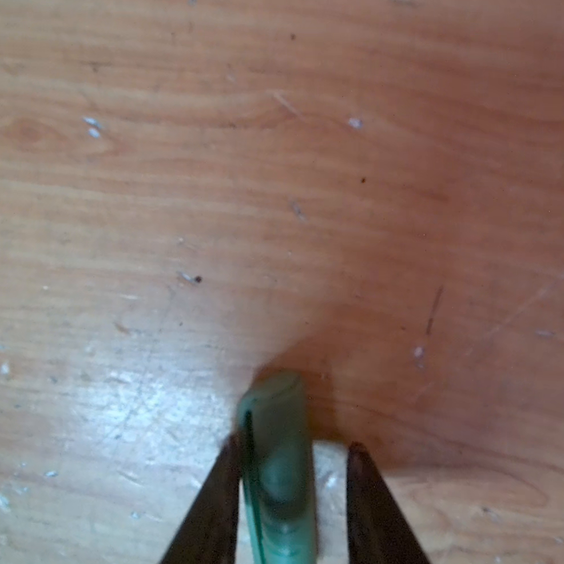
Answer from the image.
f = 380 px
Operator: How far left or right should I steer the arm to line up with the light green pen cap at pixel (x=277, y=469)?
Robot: left: 0.3 cm
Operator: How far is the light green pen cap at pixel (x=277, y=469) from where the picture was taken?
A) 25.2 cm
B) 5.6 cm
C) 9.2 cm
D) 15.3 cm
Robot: C
